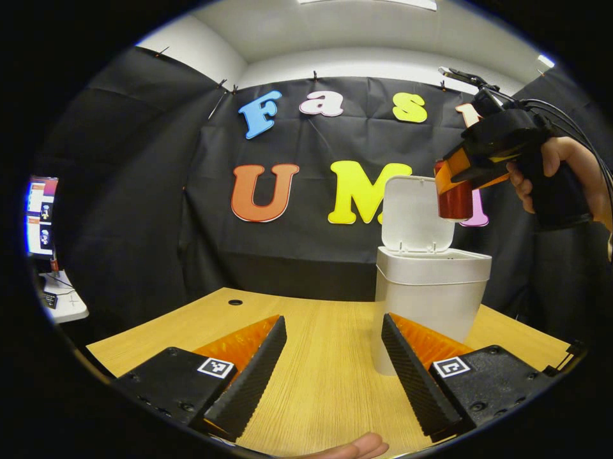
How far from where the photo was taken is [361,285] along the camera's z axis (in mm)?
702

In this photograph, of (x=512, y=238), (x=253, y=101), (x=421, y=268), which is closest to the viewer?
(x=421, y=268)

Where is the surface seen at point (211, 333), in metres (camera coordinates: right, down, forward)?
(-0.242, 0.277, 0.398)

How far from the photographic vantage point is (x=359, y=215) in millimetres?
756

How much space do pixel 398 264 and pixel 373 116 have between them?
0.869m

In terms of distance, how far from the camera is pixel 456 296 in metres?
0.219

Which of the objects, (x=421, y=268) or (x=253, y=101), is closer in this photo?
(x=421, y=268)

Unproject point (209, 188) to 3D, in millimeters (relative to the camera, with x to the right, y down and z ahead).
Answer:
(-437, -206, 820)

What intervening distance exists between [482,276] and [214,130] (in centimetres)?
116.9

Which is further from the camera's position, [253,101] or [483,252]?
[253,101]

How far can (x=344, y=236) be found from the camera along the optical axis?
74.7cm

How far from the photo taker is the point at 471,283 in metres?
0.215

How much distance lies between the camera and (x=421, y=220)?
397 mm

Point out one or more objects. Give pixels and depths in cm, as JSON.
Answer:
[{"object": "garbage bin", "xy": [430, 290], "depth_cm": 22.6}, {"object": "raised lid", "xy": [418, 213], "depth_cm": 39.7}, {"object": "wooden desk", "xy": [321, 389], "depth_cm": 24.1}]

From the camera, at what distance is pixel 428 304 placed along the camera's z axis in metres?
0.228

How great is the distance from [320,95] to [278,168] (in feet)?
1.667

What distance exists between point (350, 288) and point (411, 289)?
500mm

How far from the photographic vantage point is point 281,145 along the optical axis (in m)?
0.827
